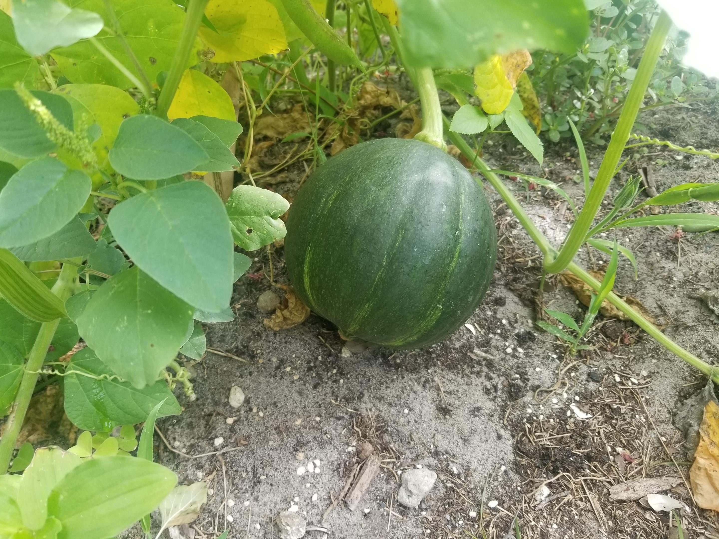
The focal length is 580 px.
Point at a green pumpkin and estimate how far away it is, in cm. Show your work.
Location: (391, 242)
Edges: (297, 193), (486, 291)
Size in the image = sqrt((486 - 297)**2 + (291 - 193)**2) = 213 px
Actual size ~ 18.9 cm
Distance = focal length * actual size / size in the image = 580 * 18.9 / 213 = 51.5 cm
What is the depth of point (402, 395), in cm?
56.9
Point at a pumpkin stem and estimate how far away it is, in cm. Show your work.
Location: (430, 109)
Edges: (423, 67), (438, 147)
Size in the image = sqrt((438 - 423)**2 + (147 - 67)**2) = 81 px
Actual size ~ 8.2 cm
Distance = focal length * actual size / size in the image = 580 * 8.2 / 81 = 58.7 cm
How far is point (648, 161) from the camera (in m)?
0.730
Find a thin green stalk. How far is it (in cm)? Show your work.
Location: (613, 147)
Edges: (557, 272), (667, 16)
Size in the image = sqrt((667 - 557)**2 + (272 - 16)**2) = 279 px
Actual size ~ 23.2 cm
Distance = focal length * actual size / size in the image = 580 * 23.2 / 279 = 48.2 cm
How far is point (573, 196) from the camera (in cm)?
71.5
